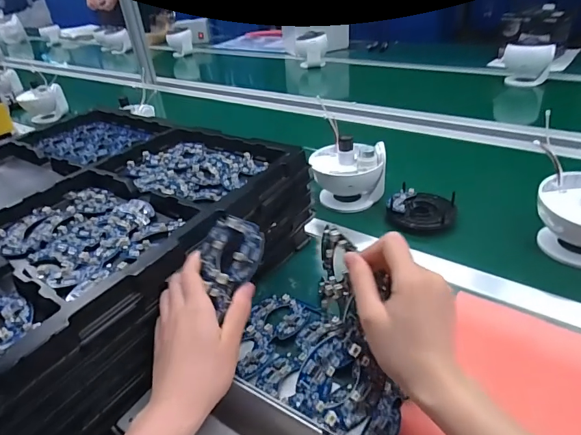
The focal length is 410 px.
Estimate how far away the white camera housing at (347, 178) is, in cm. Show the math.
Opposite edges: (308, 162), (387, 162)
True size ≈ 13.2 cm
Size in pixels = 387 − 308 = 79 px
Depth = focal length × true size ÷ size in pixels = 410 × 13.2 ÷ 79 = 68.5 cm
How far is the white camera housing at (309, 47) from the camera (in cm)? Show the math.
Opposite edges: (311, 30), (311, 68)
True size ≈ 13.8 cm
Size in pixels = 68 − 30 = 38 px
Depth = focal length × true size ÷ size in pixels = 410 × 13.8 ÷ 38 = 148.9 cm
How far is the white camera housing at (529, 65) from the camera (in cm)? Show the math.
Opposite edges: (502, 58), (554, 58)
True size ≈ 14.8 cm
Size in pixels = 554 − 502 = 52 px
Depth = focal length × true size ÷ size in pixels = 410 × 14.8 ÷ 52 = 116.7 cm
